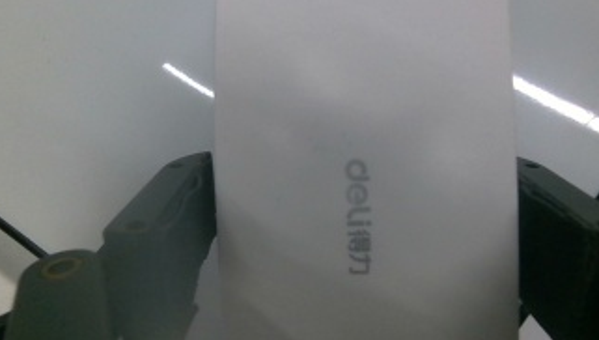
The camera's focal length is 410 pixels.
Comparing the spot at [23, 150] with the spot at [30, 314], the nearer to the camera is the spot at [30, 314].
Measured from the camera, the spot at [305, 307] is 83 millimetres away.
The estimated depth of the spot at [312, 215] from the camera is 82 millimetres.
The depth of the spot at [243, 217] is 85 millimetres.
The range from the camera to the spot at [583, 290] is 65 millimetres.
The spot at [77, 47] appears at a camera distance of 127 millimetres.
The spot at [243, 217] and the spot at [23, 150] sit about 92 millimetres from each other.
